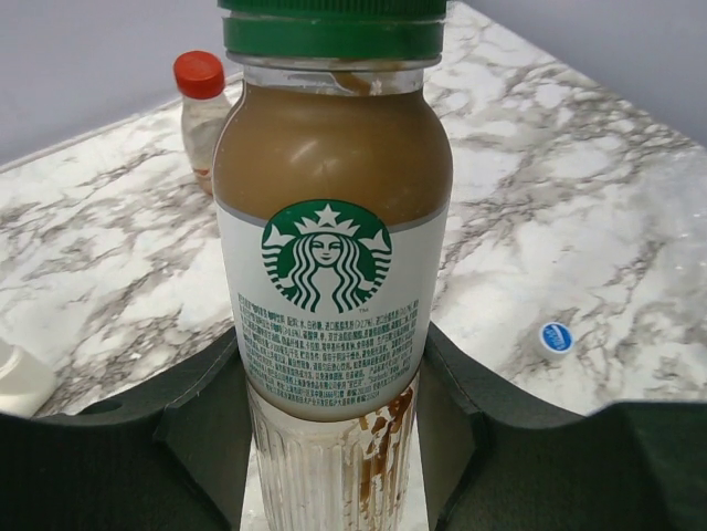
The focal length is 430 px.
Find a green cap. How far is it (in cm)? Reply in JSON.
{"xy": [351, 30], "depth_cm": 6.9}
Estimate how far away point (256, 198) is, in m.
0.080
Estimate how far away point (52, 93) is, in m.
0.495
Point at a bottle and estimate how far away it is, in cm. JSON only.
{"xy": [333, 159], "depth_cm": 7.5}
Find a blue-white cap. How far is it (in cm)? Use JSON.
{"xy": [556, 343], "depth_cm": 36.2}
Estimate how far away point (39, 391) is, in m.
0.334
